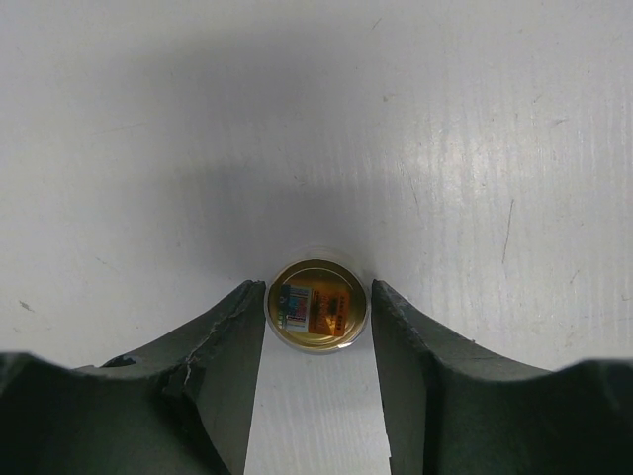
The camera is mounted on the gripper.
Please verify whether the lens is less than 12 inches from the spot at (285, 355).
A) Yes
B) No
A

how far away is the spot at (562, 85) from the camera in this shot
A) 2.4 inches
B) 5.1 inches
B

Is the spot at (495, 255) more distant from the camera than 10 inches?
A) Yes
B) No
B

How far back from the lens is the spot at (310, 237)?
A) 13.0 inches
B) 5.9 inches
B

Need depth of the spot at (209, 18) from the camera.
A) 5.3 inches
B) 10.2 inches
A

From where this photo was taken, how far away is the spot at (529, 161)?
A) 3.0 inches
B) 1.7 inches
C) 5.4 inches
C

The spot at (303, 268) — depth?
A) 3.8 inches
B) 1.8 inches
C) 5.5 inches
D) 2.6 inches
C

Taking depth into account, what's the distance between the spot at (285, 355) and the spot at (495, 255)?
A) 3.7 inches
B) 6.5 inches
A

